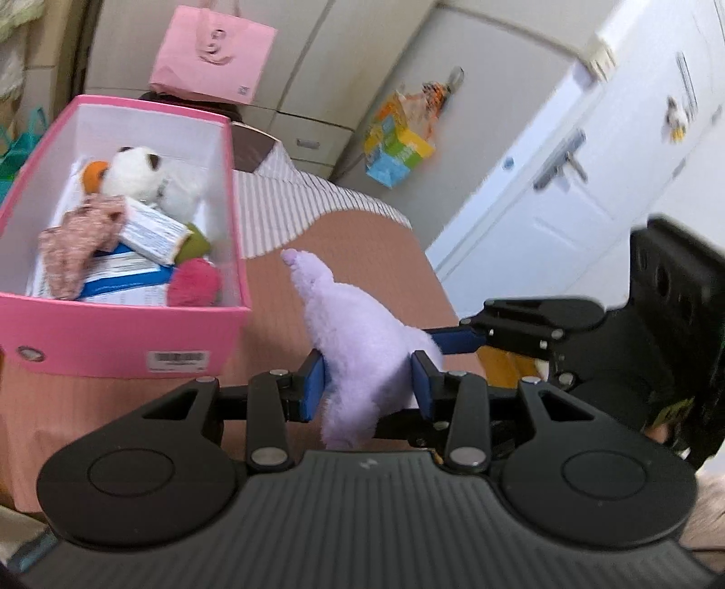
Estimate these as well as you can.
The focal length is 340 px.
Distance of the white plush cat at pixel x=135, y=174 relative to the purple plush toy at pixel x=357, y=330?
A) 16.3cm B) 29.9cm
B
Distance of the white door at pixel x=589, y=172 relative to the pink bag at pixel x=212, y=54?
A) 207.7cm B) 115.7cm
B
Distance of the floral scrunchie at pixel x=76, y=244 relative to the red ball at pixel x=195, y=285?
A) 11.6cm B) 17.4cm
A
